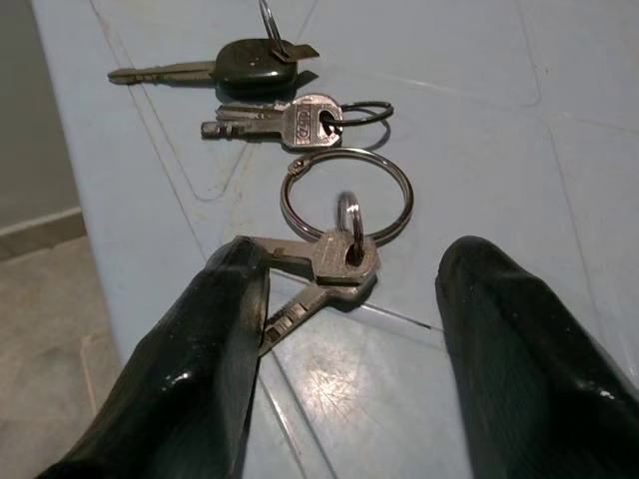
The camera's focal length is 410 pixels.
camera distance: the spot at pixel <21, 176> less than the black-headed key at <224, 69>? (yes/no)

no

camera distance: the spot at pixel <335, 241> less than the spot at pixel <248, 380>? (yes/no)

no

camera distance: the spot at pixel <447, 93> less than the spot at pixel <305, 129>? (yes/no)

no

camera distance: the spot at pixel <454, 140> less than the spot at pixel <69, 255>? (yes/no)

yes

